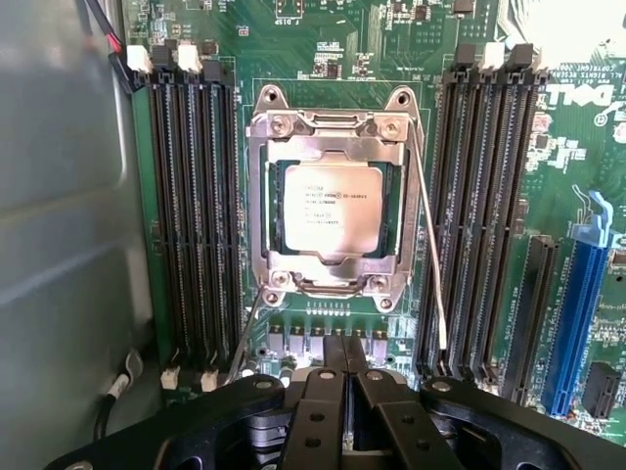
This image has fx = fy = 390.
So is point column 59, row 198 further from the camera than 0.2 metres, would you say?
nope
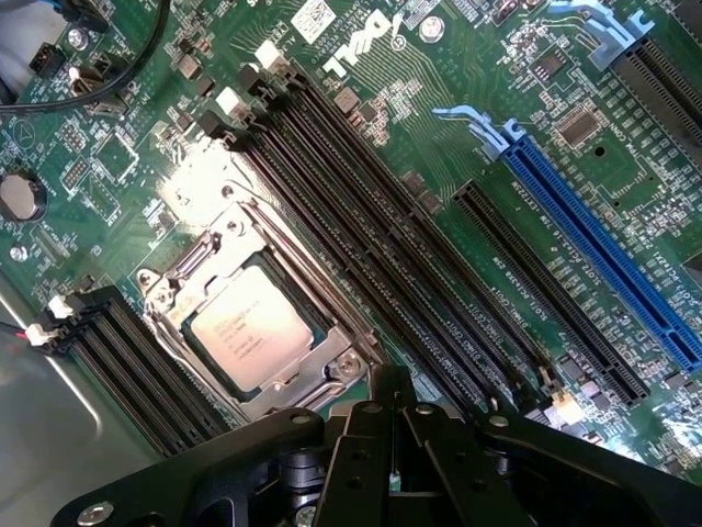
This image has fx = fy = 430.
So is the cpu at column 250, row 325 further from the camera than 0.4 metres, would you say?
nope
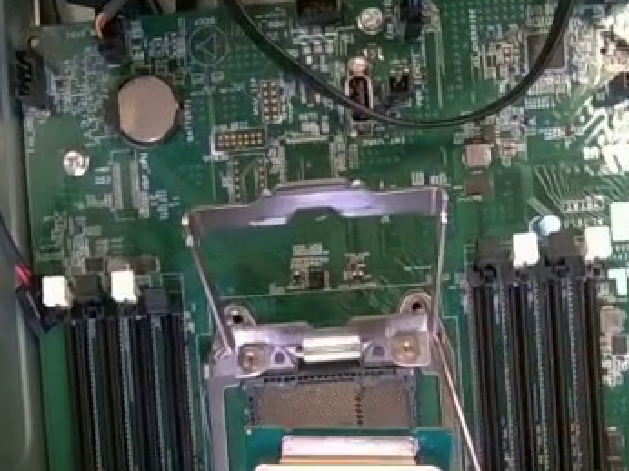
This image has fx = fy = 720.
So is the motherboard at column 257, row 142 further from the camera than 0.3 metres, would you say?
nope
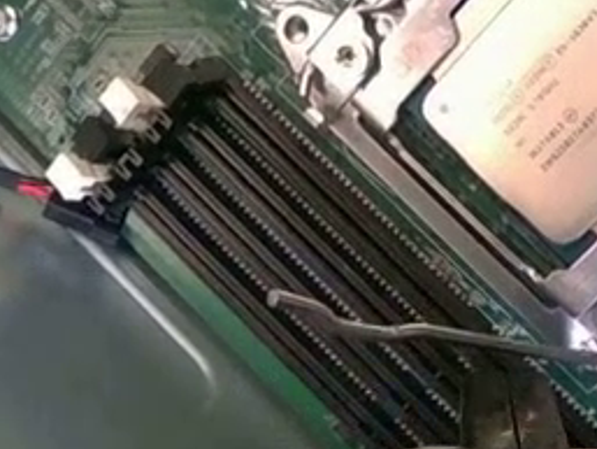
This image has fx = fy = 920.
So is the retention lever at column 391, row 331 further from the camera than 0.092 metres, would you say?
yep
